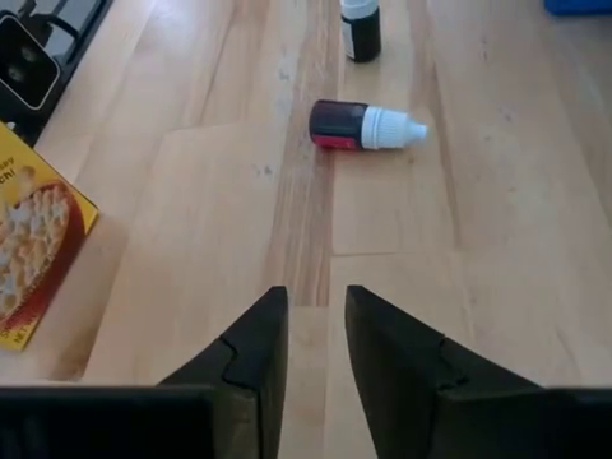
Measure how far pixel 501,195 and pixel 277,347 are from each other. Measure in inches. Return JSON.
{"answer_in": 4.8}
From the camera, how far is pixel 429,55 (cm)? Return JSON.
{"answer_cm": 21.0}
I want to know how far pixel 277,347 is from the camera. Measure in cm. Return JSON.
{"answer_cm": 7.4}
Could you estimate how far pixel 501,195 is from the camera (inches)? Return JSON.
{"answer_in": 6.3}
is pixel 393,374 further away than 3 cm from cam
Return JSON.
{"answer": true}
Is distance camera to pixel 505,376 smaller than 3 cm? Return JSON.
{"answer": false}
